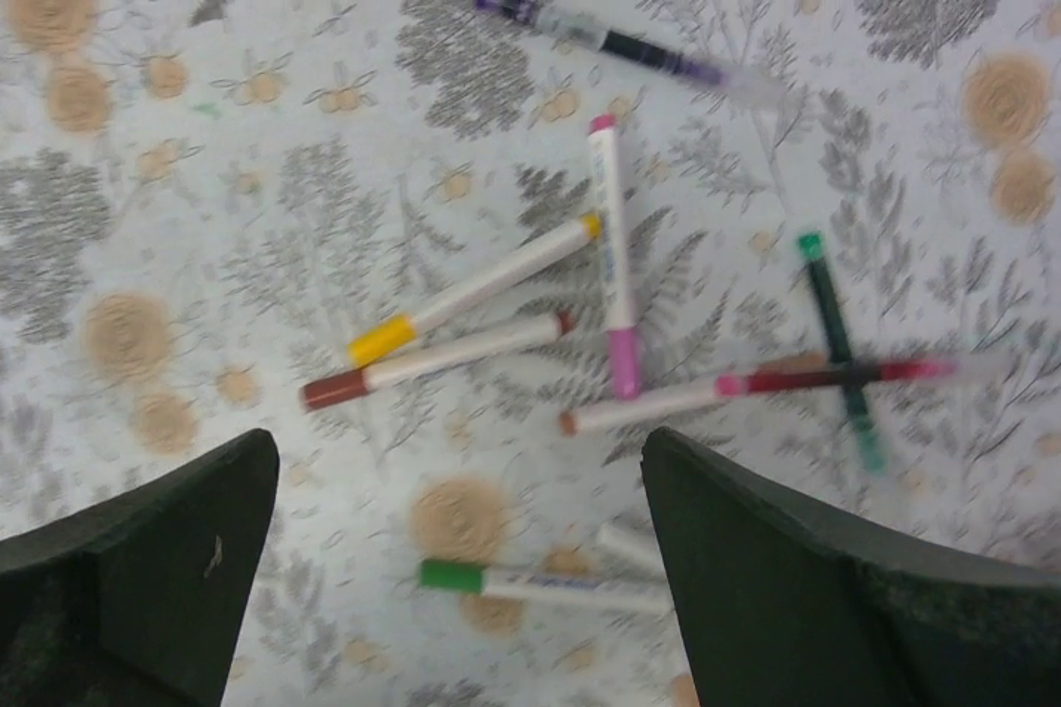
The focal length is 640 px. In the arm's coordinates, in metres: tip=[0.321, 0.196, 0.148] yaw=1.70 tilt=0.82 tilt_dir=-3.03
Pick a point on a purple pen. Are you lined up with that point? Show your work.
Purple pen: at (712, 74)
Going straight down, the gripper lands at: (455, 387)
Gap right in the image ≈ 0.113 m
Gap up in the image ≈ 0.137 m
Image right, in the arm's axes = (cos(yaw), sin(yaw)) = (cos(1.70), sin(1.70)) = (-0.129, 0.992)
Image up, in the arm's axes = (-sin(yaw), cos(yaw)) = (-0.992, -0.129)
Move = gap right · image right + gap up · image up = 0.113 · (-0.129, 0.992) + 0.137 · (-0.992, -0.129) = (-0.150, 0.094) m
Target = tip + move = (0.321, 0.196) + (-0.150, 0.094) = (0.171, 0.290) m
Distance to move = √((-0.150)² + 0.094²) = 0.177 m
Lined up (within 0.02 m)? 0.177 ≥ 0.02, so no
